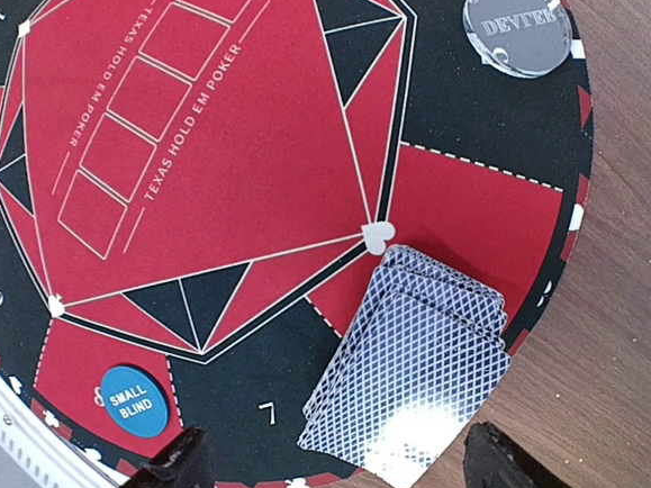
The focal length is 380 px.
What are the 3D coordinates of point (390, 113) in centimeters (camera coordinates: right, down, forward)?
(3.1, -6.2, 17.3)

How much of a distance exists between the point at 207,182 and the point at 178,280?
0.053m

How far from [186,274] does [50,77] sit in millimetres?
165

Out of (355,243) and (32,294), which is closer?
(355,243)

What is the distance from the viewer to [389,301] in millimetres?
149

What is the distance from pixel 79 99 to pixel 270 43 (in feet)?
0.403

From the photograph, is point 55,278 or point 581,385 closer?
point 581,385

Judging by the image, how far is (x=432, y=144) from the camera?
172mm

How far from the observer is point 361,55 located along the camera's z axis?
0.171 metres

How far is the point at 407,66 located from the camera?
170mm

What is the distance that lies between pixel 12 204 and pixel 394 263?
9.74 inches

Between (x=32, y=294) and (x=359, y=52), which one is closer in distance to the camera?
(x=359, y=52)

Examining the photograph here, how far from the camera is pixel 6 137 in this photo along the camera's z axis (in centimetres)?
19.6

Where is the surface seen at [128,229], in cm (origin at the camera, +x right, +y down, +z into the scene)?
(-10.8, -0.8, 19.1)

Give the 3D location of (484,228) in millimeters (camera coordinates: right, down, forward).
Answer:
(76, -7, 174)

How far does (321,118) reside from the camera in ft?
0.579

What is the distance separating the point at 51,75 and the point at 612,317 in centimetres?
37.5

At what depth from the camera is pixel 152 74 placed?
0.597ft

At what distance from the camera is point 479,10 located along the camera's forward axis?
0.513 feet

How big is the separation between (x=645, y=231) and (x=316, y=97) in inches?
7.84

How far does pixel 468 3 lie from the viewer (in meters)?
0.156
